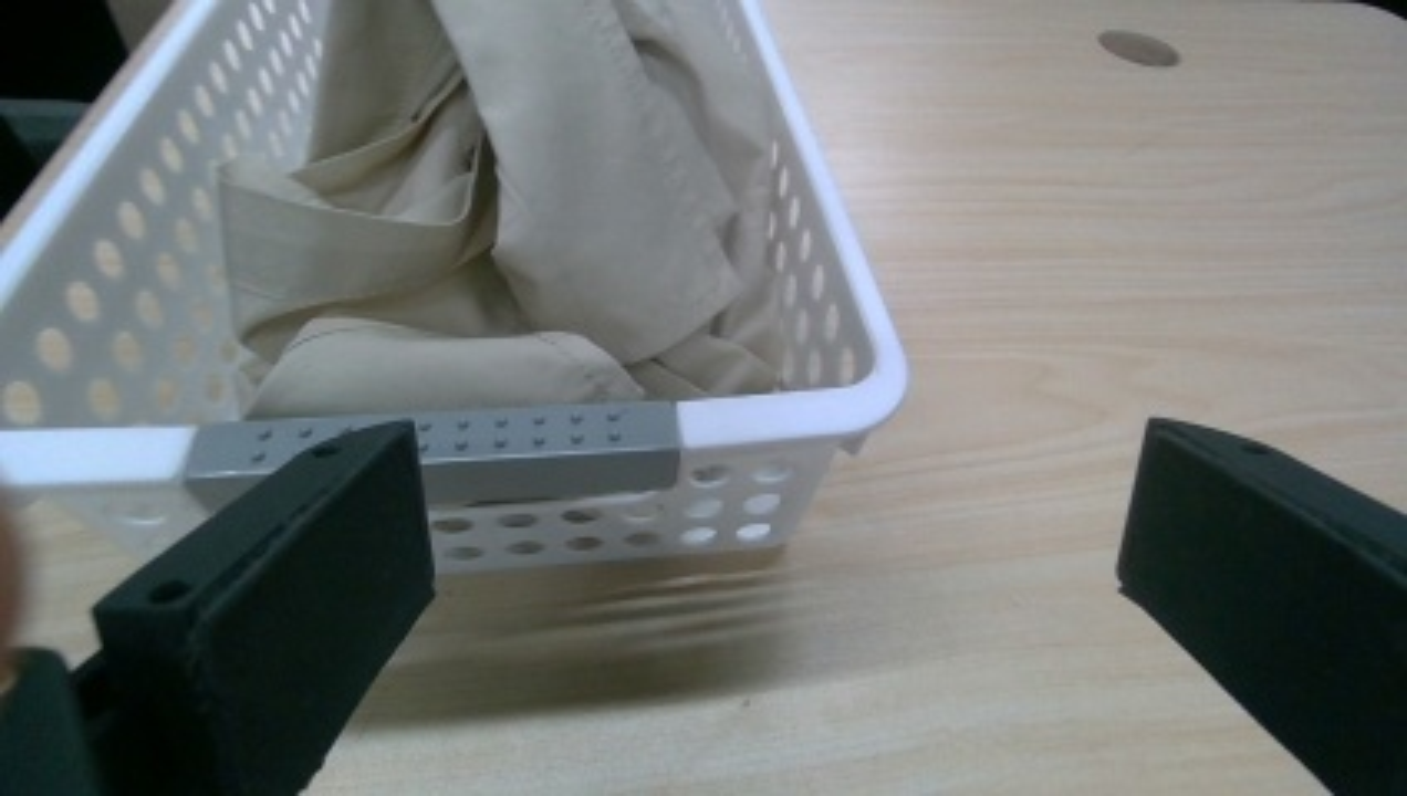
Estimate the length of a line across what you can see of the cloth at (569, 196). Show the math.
Physical size ≈ 12.7 cm
Edges: (224, 212), (768, 187)
Apparent size = √((768 − 224)² + (212 − 187)²) = 545 px
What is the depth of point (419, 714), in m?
0.162
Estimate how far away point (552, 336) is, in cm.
13.7
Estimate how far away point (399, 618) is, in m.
0.080
